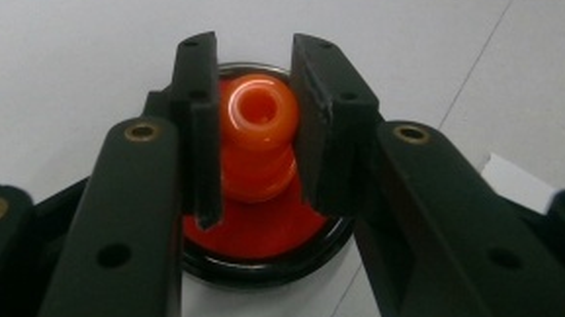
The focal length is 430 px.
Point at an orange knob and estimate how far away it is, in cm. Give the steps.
Position in the image: (257, 112)
Opposite edges: (260, 75), (260, 200)
Size in the image = 200 - 75 = 125 px
Real size: about 3.1 cm
Distance from the camera = focal length * real size / size in the image = 430 * 3.1 / 125 = 10.7 cm
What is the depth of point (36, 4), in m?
0.164
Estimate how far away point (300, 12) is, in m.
0.165
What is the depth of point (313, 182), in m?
0.086
